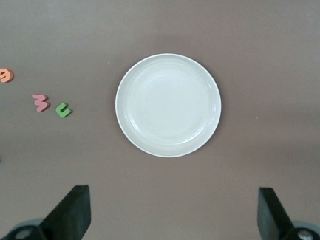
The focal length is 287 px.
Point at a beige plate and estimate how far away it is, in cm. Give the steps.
Location: (169, 105)
Opposite edges: (130, 67), (205, 143)
Apparent size = √((205 − 130)² + (143 − 67)²) = 107 px
Actual size ≈ 20.1 cm
Distance from the camera = focal length × actual size ÷ apparent size = 287 × 20.1 ÷ 107 = 53.9 cm
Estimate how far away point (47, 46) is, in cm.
54.8
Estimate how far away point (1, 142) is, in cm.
57.6
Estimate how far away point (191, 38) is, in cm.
54.2
